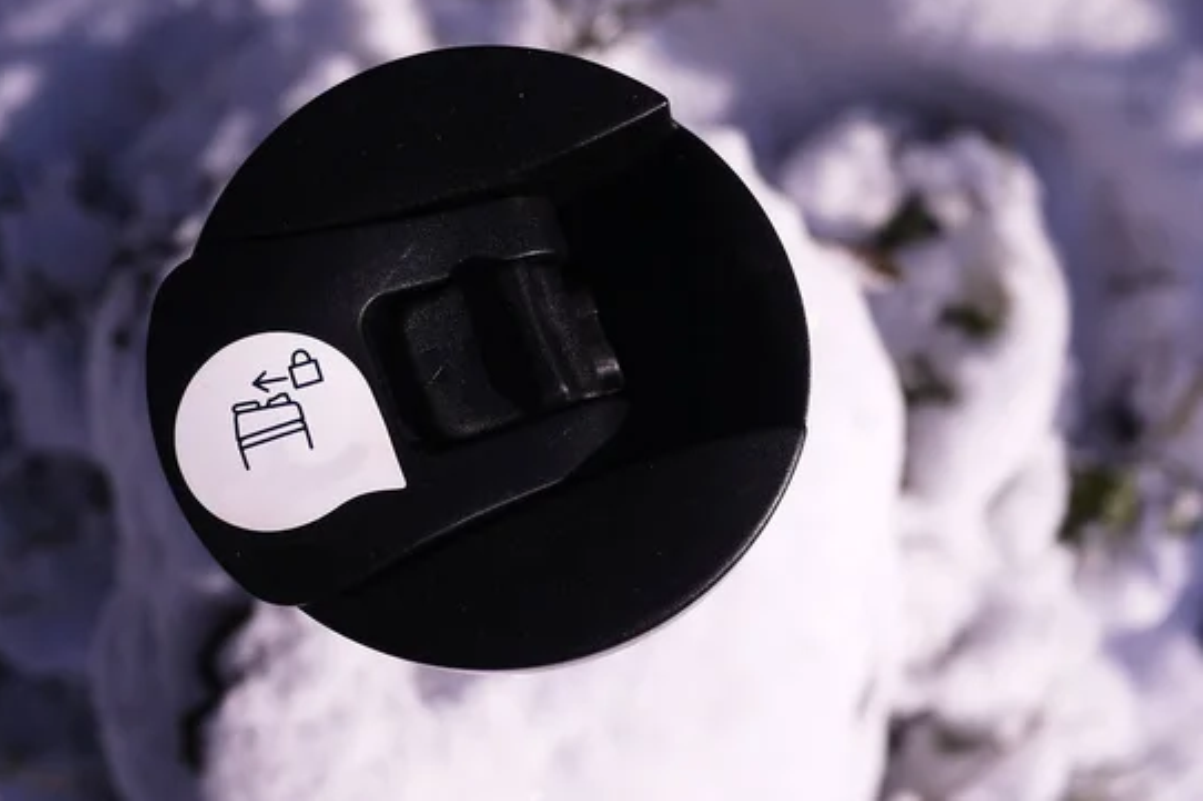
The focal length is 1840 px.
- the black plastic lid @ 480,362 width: 0.07 meters
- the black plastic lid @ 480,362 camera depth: 0.21 meters
